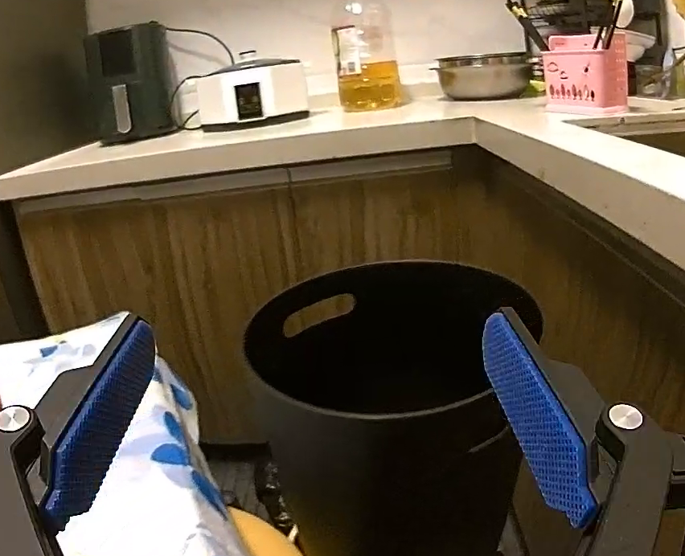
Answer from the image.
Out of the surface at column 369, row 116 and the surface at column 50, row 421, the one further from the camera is the surface at column 369, row 116.
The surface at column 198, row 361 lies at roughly 100.2cm from the camera.
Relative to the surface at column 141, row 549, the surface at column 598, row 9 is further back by 63.0cm.
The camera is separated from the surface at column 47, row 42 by 99.4cm.
